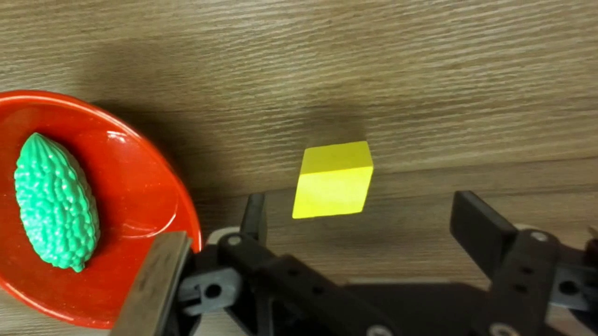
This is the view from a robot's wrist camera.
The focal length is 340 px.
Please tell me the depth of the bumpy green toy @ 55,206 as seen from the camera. 21.1 cm
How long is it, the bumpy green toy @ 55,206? 9.8 cm
